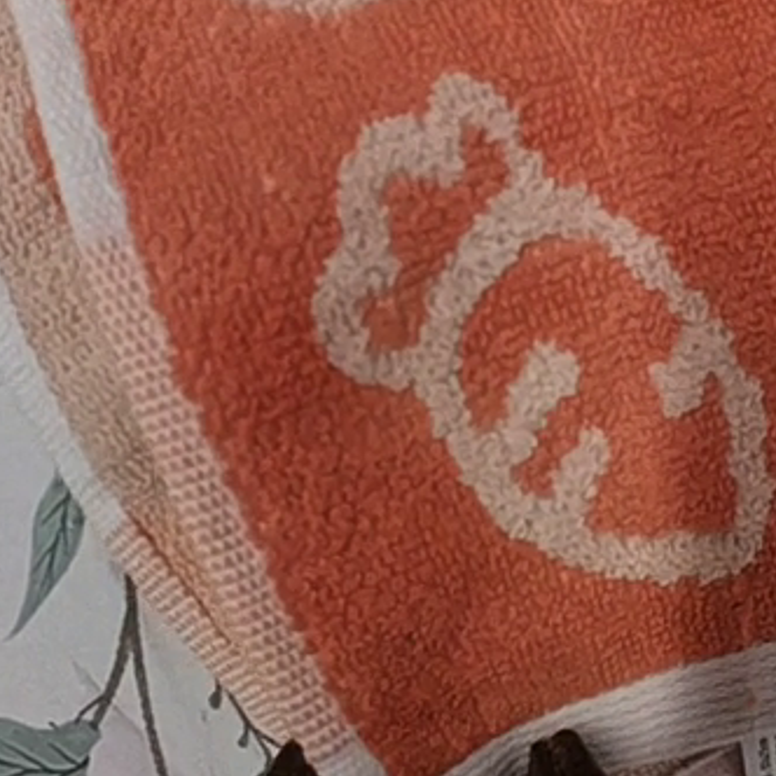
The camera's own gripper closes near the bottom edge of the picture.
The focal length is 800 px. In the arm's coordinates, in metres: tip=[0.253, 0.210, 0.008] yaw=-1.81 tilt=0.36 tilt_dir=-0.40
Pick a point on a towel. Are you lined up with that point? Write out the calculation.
Towel: pixel (506, 234)
Where the gripper would land: (430, 767)
Gap right in the picture ≈ 0.010 m
Gap up in the picture ≈ 0.066 m
Picture right, in the arm's axes = (cos(yaw), sin(yaw)) = (cos(-1.81), sin(-1.81)) = (-0.237, -0.972)
Picture up, in the arm's axes = (-sin(yaw), cos(yaw)) = (0.972, -0.237)
Move = gap right × picture right + gap up × picture up = 0.010 × (-0.237, -0.972) + 0.066 × (0.972, -0.237) = (0.062, -0.025) m
New position = tip + move = (0.253, 0.210) + (0.062, -0.025) = (0.315, 0.185) m
Distance to move = √(0.062² + (-0.025)²) = 0.067 m
Lined up (within 0.02 m)? 0.067 ≥ 0.02, so no
